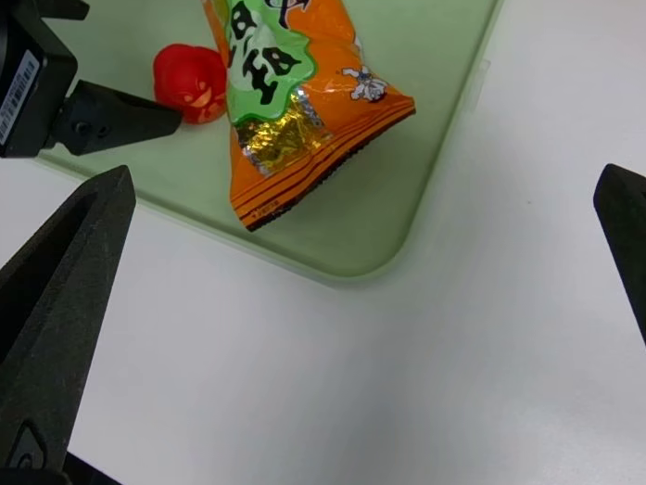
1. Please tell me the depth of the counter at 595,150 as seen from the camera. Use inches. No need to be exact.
Estimated at 12 in.
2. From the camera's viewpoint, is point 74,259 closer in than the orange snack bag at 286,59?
yep
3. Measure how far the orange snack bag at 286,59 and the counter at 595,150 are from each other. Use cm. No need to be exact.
That's roughly 16 cm.
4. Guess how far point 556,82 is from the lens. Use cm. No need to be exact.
Looks like 31 cm.
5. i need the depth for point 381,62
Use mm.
Maybe 331 mm.
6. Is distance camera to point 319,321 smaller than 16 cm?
nope
